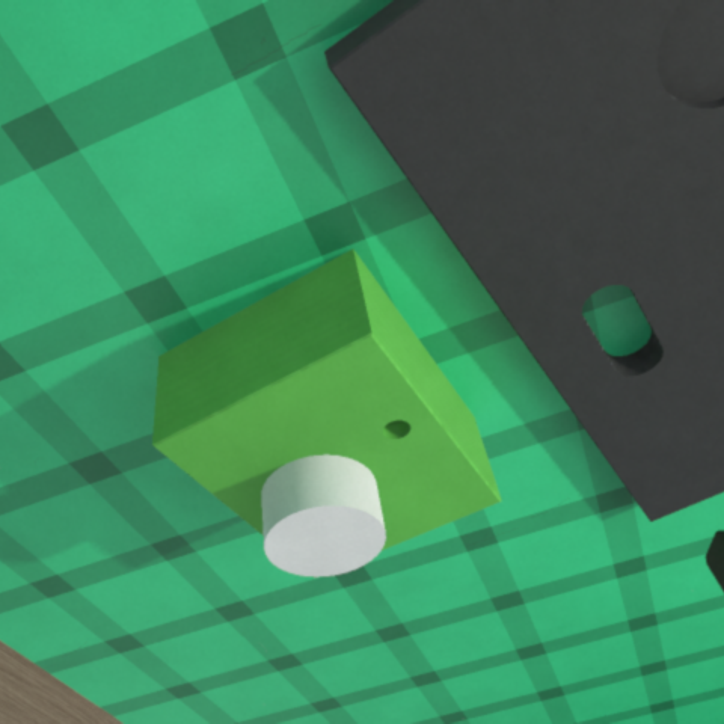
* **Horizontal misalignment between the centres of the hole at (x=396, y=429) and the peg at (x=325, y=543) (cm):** 3.0
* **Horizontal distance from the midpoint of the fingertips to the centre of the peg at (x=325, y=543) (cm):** 7.5
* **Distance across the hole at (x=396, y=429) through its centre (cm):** 0.7
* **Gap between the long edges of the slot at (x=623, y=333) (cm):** 1.4
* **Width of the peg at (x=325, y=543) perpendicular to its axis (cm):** 3.1
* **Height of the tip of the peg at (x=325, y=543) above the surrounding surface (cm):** 1.6
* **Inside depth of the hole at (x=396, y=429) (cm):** 0.5
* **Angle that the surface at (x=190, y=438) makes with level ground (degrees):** 1
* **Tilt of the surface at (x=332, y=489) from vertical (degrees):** 0
